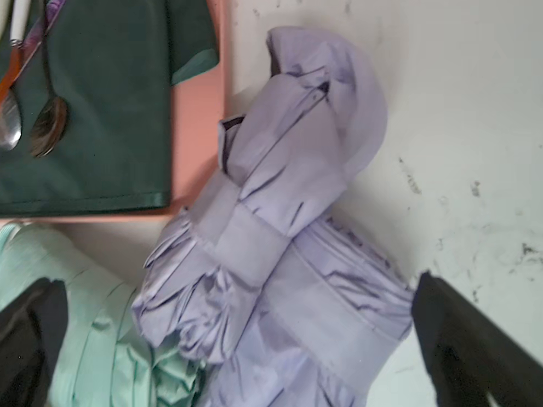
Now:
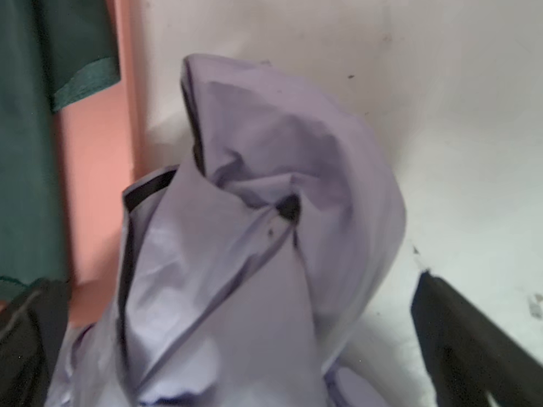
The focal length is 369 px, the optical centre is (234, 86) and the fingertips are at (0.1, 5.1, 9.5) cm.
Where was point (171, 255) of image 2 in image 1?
[262, 116]
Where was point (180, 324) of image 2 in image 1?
[265, 149]
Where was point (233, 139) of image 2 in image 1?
[298, 59]
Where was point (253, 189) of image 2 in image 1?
[306, 78]
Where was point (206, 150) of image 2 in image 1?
[282, 66]
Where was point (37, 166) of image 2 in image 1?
[157, 118]
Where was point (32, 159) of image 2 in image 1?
[153, 114]
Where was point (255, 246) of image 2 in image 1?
[306, 104]
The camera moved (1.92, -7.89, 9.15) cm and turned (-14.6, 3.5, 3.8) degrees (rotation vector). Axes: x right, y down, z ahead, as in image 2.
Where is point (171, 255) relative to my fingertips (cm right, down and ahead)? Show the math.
Same point in image 1: (262, 116)
Lens distortion: small
With the camera's turn undone = (262, 116) rotated by (14.6, -3.5, -3.8) degrees = (238, 20)
Shift in y = 20 - 255 = -235 px
Pixels from centre = 20 - 86 = -66 px
Depth = (focal length × move down - pixels from centre × move ahead) / shift = (369 × (-7.89) - (-66) × 9.15) / (-235) = (-2911.41 - (-603.9)) / (-235) = -2307.51 / (-235) = 9.8 cm
Right of the camera ≈ -1.7 cm
Down from the camera ≈ 4.2 cm
Offset = (right, down, depth) - fingertips = (-1.7, 4.2, 9.8) - (0.1, 5.1, 9.5) = (-1.8, -0.9, 0.3) cm
Between the fingers? maybe
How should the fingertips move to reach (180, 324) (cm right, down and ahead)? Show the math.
Same point in image 1: (265, 149)
Lens distortion: small
With the camera's turn undone = (265, 149) rotated by (14.6, -3.5, -3.8) degrees = (243, 53)
Shift in y = 53 - 324 = -271 px
Pixels from centre = 53 - 86 = -33 px
Depth = (focal length × move down - pixels from centre × move ahead) / shift = (369 × (-7.89) - (-33) × 9.15) / (-271) = (-2911.41 - (-301.95)) / (-271) = -2609.46 / (-271) = 9.6 cm
Right of the camera ≈ -1.4 cm
Down from the camera ≈ 5.8 cm
Offset = (right, down, depth) - fingertips = (-1.4, 5.8, 9.6) - (0.1, 5.1, 9.5) = (-1.5, 0.7, 0.1) cm
Between the fingers? yes
